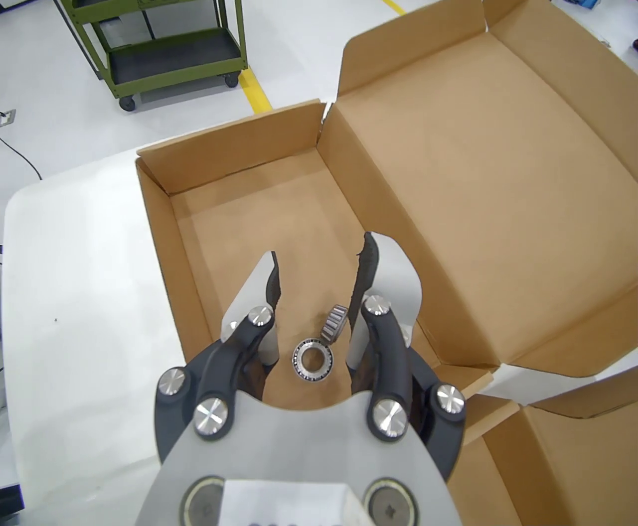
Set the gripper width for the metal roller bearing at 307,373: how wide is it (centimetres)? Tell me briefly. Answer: Best guess: 3.7 centimeters.
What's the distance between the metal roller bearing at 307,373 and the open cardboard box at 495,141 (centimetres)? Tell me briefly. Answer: That's roughly 27.9 centimeters.
